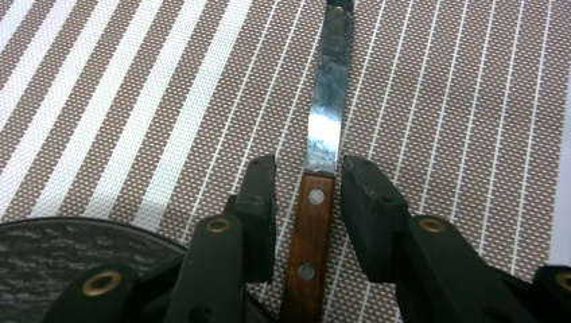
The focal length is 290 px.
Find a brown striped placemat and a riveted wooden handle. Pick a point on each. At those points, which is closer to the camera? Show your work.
Brown striped placemat: pixel (155, 92), depth ≈ 13.8 cm
Riveted wooden handle: pixel (303, 290), depth ≈ 8.9 cm
Comparison: 8.9 < 13.8
Answer: riveted wooden handle
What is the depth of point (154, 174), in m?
0.13
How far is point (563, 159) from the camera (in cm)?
12.3
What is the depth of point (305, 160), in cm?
11.9
